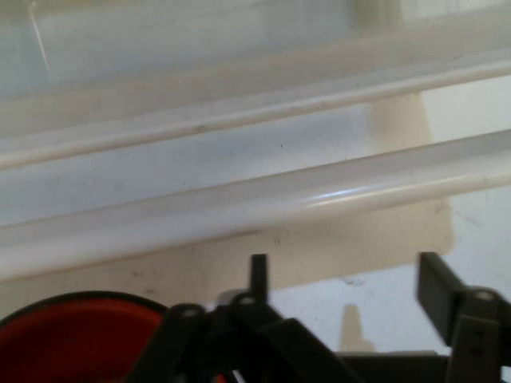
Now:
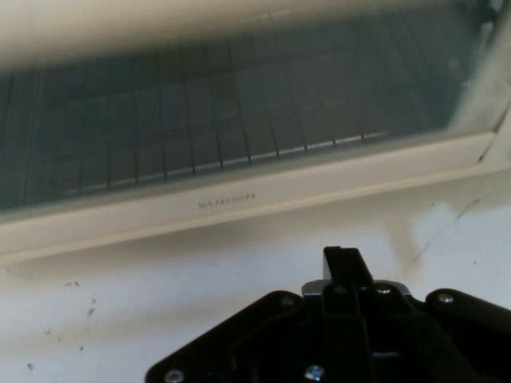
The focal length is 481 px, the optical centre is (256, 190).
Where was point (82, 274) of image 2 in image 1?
out of view
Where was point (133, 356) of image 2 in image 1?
[11, 84]
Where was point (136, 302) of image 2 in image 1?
[12, 32]
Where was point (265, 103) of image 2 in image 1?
out of view
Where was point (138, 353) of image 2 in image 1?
[16, 80]
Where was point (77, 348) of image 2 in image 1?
out of view
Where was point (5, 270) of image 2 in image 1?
out of view
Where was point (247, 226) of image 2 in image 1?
out of view
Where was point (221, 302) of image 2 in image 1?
[108, 31]
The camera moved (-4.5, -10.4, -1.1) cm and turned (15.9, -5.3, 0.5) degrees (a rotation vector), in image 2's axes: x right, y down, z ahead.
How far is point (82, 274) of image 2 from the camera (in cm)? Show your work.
In image 1: out of view, so can't triangulate
Depth by eye ≈ 43.6 cm
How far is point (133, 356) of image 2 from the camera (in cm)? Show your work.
In image 1: (11, 84)
Lens distortion: small
Corrected for the turn = (11, 84) rotated by (-15.9, 5.3, -0.5) degrees = (69, 223)
Disparity in y = 223 - 356 = -133 px
Pixels from centre = 223 - 190 = 33 px
Depth = (focal length * move down - pixels from centre * move ahead) / disparity = (481 * (-10.4) - 33 * (-1.1)) / (-133) = (-5002.4 - (-36.3)) / (-133) = -4966.1 / (-133) = 37.3 cm
